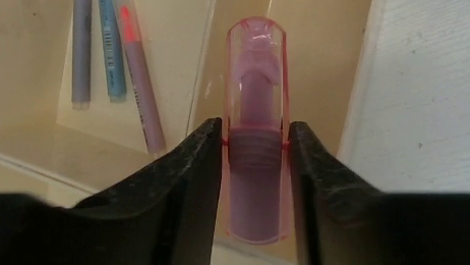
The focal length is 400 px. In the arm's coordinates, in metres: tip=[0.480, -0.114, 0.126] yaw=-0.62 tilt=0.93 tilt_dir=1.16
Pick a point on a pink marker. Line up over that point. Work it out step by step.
Pink marker: pixel (254, 131)
Spot straight below the gripper: (256, 130)
Error right in the image ≈ 0.002 m
Error up in the image ≈ 0.000 m
Image right, in the arm's axes = (cos(yaw), sin(yaw)) = (cos(-0.62), sin(-0.62)) = (0.814, -0.581)
Image up, in the arm's axes = (-sin(yaw), cos(yaw)) = (0.581, 0.814)
Move = error right * image right + error up * image up = 0.002 * (0.814, -0.581) + 0.000 * (0.581, 0.814) = (0.002, -0.001) m
New position = tip + move = (0.480, -0.114) + (0.002, -0.001) = (0.482, -0.115) m
Distance to move = sqrt(0.002^2 + (-0.001)^2) = 0.002 m
Already lined up (within 0.02 m)? 0.002 < 0.02, so yes
